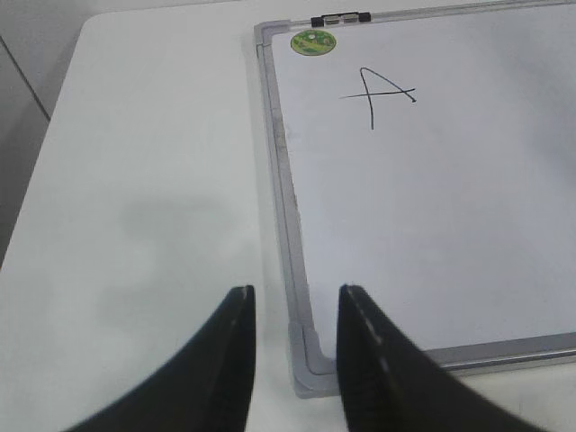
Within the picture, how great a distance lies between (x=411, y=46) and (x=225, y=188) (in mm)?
298

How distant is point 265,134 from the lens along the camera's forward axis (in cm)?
46.4

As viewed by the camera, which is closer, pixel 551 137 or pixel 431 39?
pixel 551 137

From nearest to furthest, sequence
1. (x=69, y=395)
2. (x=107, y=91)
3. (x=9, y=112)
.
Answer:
(x=69, y=395) → (x=107, y=91) → (x=9, y=112)

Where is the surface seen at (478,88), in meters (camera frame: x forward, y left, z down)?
(0.484, -0.207, -0.122)

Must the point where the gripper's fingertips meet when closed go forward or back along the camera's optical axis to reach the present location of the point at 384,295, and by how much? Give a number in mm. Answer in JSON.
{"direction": "forward", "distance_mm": 217}

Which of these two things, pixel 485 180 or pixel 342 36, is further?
pixel 342 36

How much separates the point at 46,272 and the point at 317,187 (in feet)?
0.790

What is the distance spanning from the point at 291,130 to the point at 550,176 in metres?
0.246

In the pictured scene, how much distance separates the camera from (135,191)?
0.423m

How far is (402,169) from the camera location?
41.7 cm

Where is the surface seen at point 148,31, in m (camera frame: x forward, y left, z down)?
(0.599, 0.187, -0.229)

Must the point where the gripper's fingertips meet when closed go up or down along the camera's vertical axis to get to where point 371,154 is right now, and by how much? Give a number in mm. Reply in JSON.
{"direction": "up", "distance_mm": 77}

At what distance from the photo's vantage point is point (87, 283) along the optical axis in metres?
0.362

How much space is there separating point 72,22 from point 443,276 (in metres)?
0.605

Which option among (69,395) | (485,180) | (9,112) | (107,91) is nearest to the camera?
(69,395)

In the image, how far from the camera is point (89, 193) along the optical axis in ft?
1.388

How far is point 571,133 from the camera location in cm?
43.7

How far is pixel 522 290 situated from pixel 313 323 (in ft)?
0.524

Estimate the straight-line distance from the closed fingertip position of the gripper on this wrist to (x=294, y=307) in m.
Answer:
0.219

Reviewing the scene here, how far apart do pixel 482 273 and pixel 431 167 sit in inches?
4.45

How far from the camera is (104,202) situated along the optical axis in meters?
0.415

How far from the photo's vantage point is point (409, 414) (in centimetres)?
6.5

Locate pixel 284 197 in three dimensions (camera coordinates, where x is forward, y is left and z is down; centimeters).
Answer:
(40.3, 0.3, -0.3)

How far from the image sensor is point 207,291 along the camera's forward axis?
353 mm

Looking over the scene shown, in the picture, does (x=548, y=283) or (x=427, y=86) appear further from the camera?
(x=427, y=86)

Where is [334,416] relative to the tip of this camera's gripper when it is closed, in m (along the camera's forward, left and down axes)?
(0.172, -0.028, 0.109)
